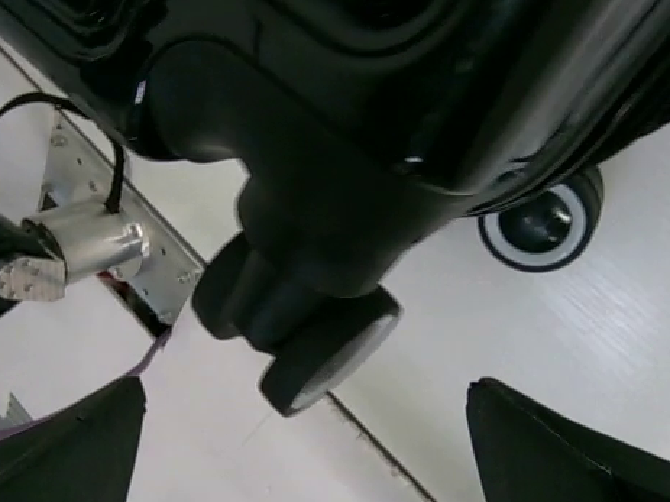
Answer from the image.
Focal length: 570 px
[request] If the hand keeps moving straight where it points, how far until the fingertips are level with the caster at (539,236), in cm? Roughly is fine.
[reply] Approx. 13 cm.
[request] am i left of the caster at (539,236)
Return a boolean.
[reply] True
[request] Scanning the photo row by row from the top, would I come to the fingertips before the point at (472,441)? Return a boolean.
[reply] True.
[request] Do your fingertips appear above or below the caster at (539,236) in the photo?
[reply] Below.
